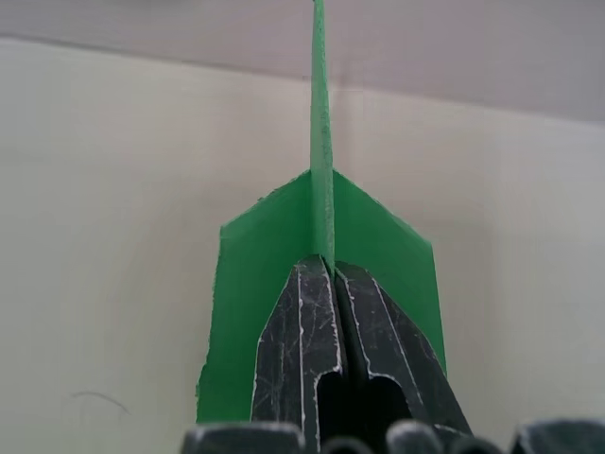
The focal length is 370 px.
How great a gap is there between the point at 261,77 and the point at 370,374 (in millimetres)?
161

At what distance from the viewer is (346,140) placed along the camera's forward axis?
17.3 cm

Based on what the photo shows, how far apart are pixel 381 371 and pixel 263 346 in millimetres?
20

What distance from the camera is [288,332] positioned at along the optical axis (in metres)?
0.063

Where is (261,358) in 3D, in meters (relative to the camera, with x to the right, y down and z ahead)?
(-0.007, 0.022, 0.061)

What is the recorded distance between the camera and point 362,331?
6.5cm

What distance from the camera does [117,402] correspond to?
123mm

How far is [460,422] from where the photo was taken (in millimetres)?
54

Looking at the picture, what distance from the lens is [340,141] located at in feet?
0.565

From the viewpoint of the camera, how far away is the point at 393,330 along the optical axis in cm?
6.6

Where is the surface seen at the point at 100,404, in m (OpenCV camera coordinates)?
(-0.068, 0.061, 0.123)

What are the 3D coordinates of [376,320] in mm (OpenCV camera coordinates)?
(14, 18, 68)

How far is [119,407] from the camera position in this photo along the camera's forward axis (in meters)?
0.122

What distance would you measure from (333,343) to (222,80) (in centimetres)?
15.6

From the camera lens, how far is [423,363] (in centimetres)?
6.1
